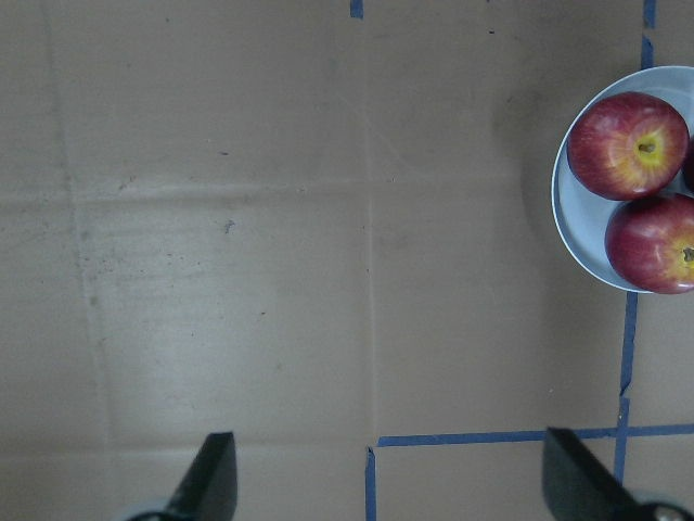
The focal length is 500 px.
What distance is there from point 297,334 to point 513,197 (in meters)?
0.222

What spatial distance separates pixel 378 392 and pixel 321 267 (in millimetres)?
127

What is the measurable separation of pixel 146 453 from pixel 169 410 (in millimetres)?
49

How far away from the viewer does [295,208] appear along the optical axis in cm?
42.9

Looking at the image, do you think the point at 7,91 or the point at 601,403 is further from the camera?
the point at 601,403

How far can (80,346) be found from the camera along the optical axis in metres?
0.450

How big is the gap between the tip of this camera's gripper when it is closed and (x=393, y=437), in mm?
328

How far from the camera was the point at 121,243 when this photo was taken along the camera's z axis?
0.434 metres

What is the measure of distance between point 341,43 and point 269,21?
0.195ft

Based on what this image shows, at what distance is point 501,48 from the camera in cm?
40.6

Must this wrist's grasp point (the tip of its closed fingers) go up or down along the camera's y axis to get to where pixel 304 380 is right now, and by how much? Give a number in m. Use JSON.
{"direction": "down", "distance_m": 0.050}

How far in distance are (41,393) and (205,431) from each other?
0.501 feet

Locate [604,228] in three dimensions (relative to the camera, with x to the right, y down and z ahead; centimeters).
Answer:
(21.7, -2.8, 42.5)

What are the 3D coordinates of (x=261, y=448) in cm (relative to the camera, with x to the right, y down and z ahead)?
(-8.1, 17.4, 47.0)

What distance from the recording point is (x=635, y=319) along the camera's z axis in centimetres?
45.0

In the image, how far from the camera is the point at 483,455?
47.3cm

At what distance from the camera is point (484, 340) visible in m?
0.452

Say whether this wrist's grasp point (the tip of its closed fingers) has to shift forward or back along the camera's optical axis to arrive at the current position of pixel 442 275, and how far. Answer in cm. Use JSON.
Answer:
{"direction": "forward", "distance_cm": 28.0}

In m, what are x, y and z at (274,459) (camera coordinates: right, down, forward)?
(-0.069, 0.185, 0.473)

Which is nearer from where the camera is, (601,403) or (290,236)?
(290,236)

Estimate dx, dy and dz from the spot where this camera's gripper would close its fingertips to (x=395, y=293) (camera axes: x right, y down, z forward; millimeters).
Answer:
(29, -30, 283)

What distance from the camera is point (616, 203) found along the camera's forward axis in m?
0.422

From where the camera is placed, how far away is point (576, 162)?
382 millimetres

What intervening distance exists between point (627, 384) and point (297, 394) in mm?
303
